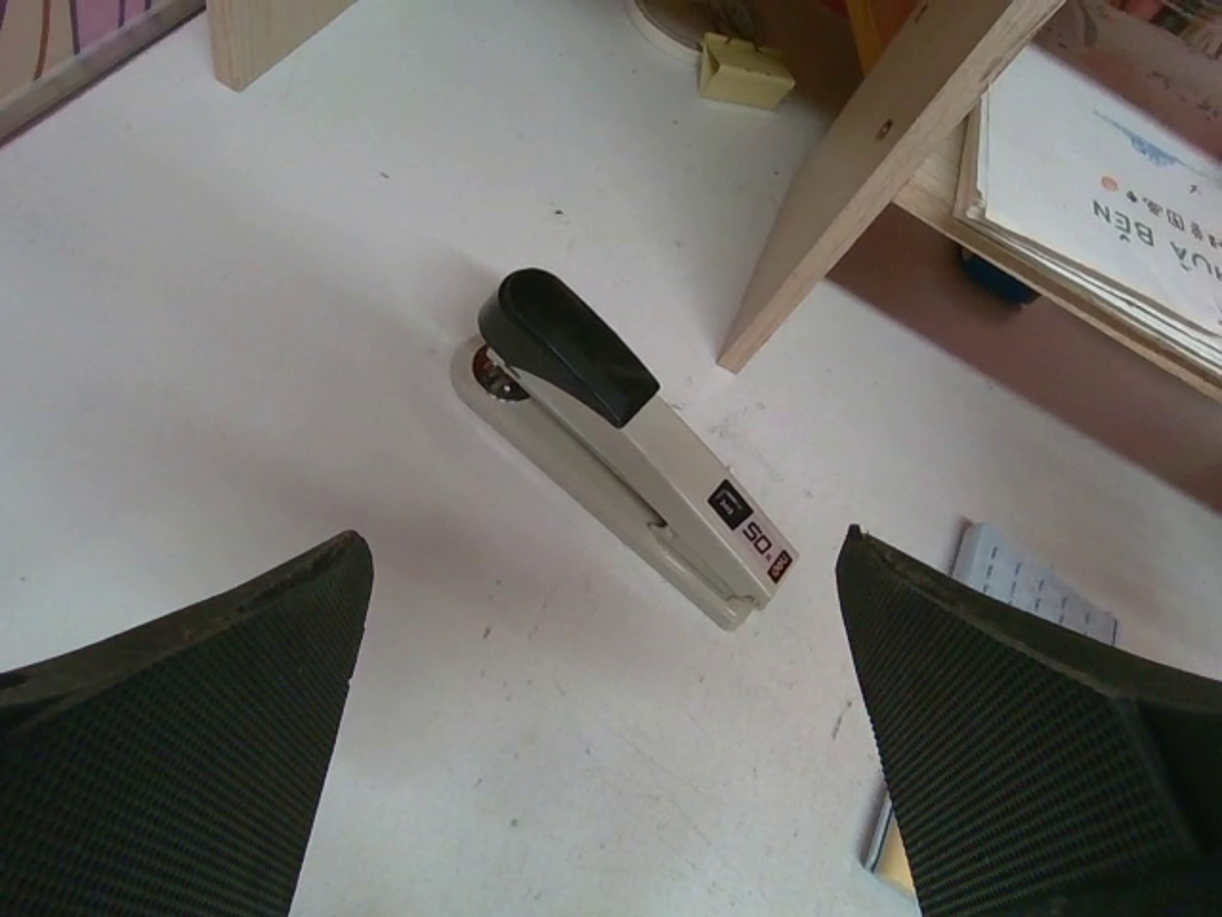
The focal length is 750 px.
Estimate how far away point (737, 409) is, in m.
0.337
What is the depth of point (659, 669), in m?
0.271
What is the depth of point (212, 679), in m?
0.093
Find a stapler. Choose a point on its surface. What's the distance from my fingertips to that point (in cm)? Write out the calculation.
Where the fingertips would meet: at (602, 548), depth: about 14.9 cm
Stapler: at (545, 373), depth: about 25.6 cm
Ahead = object depth - fingertip depth = 25.6 - 14.9 = 10.7 cm
Right of the fingertips: about -2.1 cm
Down from the fingertips: about -4.7 cm
Distance = sqrt(ahead^2 + right^2 + down^2) = sqrt(10.7^2 + (-2.1)^2 + (-4.7)^2) = 11.9 cm
